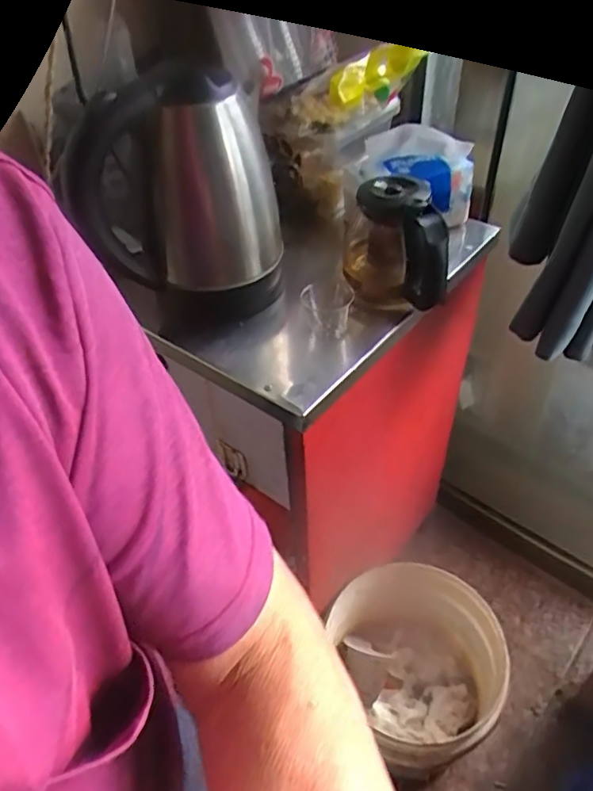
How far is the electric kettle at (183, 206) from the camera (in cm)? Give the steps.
Endpoints: (174, 62), (176, 317)
Actual span ≈ 27.0 cm
Span in the image = √((176 - 174)² + (317 - 62)²) = 255 px
Focal length ≈ 590 px
Depth = focal length × actual span / span in the image = 590 × 27.0 / 255 = 62.5 cm
